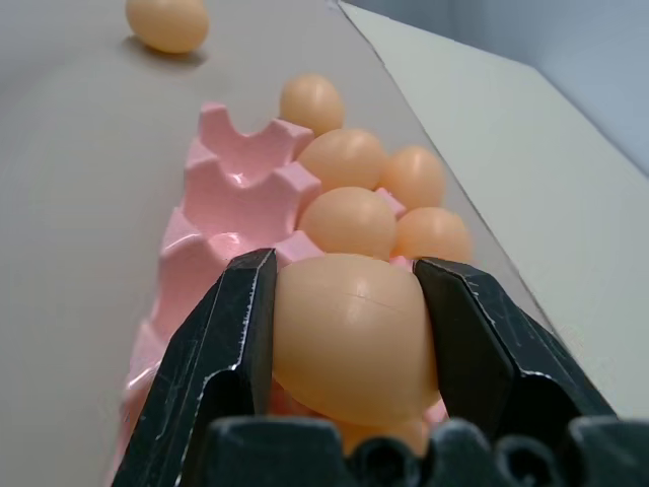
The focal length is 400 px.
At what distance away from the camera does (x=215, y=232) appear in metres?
0.17

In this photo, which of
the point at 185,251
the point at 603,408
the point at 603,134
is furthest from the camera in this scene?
the point at 603,134

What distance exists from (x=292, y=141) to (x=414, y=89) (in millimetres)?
242

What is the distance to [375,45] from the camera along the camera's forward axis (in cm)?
44.7

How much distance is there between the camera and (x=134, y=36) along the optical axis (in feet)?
0.86

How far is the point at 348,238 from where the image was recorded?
15.5 centimetres

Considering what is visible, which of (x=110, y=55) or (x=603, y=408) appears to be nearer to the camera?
(x=603, y=408)

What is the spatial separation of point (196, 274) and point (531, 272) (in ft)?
0.72

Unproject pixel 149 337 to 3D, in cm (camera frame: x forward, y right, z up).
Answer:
(10.0, -4.3, -2.4)

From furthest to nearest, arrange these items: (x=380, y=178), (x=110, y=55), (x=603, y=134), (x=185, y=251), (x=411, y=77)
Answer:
1. (x=603, y=134)
2. (x=411, y=77)
3. (x=110, y=55)
4. (x=380, y=178)
5. (x=185, y=251)

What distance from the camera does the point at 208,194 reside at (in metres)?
0.17

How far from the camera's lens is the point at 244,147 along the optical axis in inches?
8.29

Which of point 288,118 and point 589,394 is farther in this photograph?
point 288,118

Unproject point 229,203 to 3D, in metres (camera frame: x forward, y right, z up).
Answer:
(0.178, -0.040, 0.017)

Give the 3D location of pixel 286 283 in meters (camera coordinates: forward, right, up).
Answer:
(0.092, -0.008, -0.010)

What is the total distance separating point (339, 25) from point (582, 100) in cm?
40.8

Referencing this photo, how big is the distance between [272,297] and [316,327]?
0.01 m

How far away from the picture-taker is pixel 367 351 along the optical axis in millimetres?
80

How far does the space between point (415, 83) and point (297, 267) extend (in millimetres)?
371

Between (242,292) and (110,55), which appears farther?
(110,55)

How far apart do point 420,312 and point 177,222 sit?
88 millimetres

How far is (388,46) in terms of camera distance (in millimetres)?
463

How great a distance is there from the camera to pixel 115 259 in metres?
0.16
